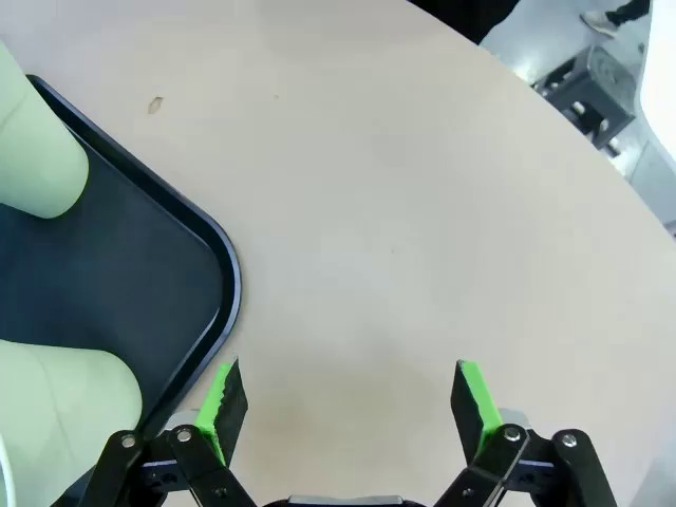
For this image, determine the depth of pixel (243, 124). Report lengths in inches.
~10.4 in.
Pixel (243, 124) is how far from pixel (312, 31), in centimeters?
~11.1 cm.
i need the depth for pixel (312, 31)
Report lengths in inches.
~11.3 in.
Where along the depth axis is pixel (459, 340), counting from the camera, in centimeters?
~25.8 cm.
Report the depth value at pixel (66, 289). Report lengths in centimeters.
~22.5 cm.
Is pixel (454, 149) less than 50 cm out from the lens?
Yes.
